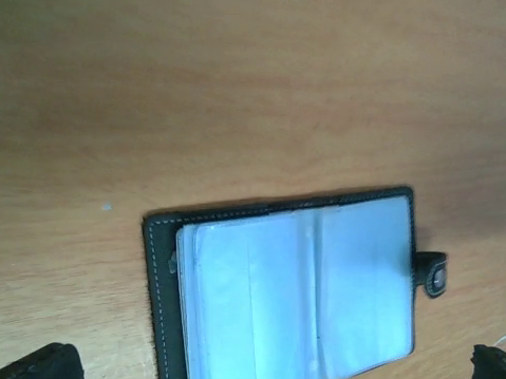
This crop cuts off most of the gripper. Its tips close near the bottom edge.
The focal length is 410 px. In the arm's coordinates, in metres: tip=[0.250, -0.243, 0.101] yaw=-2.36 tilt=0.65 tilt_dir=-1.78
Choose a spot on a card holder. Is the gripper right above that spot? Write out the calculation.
Card holder: at (162, 226)
Where the gripper would land: (157, 282)
Error right in the picture ≈ 0.002 m
Error up in the picture ≈ 0.023 m
Picture right, in the arm's axes = (cos(yaw), sin(yaw)) = (cos(-2.36), sin(-2.36)) = (-0.710, -0.704)
Picture up, in the arm's axes = (-sin(yaw), cos(yaw)) = (0.704, -0.710)
Move = error right × picture right + error up × picture up = 0.002 × (-0.710, -0.704) + 0.023 × (0.704, -0.710) = (0.015, -0.018) m
Target = tip + move = (0.250, -0.243) + (0.015, -0.018) = (0.265, -0.261) m
Distance to move = √(0.015² + (-0.018)²) = 0.023 m
Lined up (within 0.02 m)? 0.023 ≥ 0.02, so no
